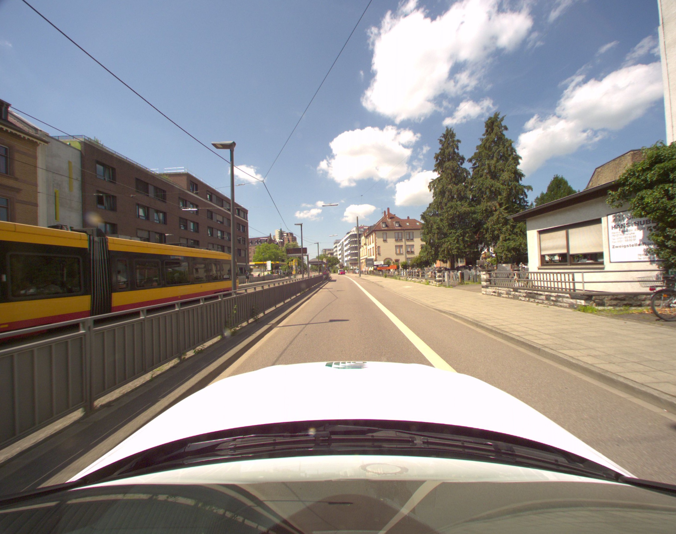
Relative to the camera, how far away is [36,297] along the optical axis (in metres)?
7.11

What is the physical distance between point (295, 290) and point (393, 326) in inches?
326

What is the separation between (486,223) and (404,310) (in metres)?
21.8

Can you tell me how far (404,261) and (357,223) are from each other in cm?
1261

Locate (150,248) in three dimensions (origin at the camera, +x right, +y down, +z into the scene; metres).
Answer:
(-8.82, -0.75, 11.62)

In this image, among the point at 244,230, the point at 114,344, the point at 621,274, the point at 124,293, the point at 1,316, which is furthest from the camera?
the point at 244,230

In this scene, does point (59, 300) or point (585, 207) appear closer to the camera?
point (59, 300)

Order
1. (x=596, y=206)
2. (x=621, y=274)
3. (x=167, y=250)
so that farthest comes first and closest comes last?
(x=167, y=250) > (x=596, y=206) > (x=621, y=274)

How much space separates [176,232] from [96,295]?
103ft

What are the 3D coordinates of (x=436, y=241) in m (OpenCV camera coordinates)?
(9.10, -2.32, 24.54)

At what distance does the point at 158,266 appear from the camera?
12.1m

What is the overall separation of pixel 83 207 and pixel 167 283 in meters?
19.4

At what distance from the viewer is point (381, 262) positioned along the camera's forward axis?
5478 centimetres

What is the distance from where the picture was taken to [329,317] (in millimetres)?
8017

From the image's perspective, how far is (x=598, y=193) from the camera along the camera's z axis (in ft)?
25.9

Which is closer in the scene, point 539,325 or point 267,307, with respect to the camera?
point 539,325

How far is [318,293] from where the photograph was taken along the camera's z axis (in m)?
16.3

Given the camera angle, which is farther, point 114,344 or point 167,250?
point 167,250

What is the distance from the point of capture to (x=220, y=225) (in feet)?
161

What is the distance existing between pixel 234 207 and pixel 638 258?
11.2m

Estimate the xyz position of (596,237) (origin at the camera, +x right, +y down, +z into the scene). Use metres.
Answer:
(8.43, -0.91, 8.42)

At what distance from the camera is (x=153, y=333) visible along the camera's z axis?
3.48m

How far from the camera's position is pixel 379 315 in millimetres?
8102
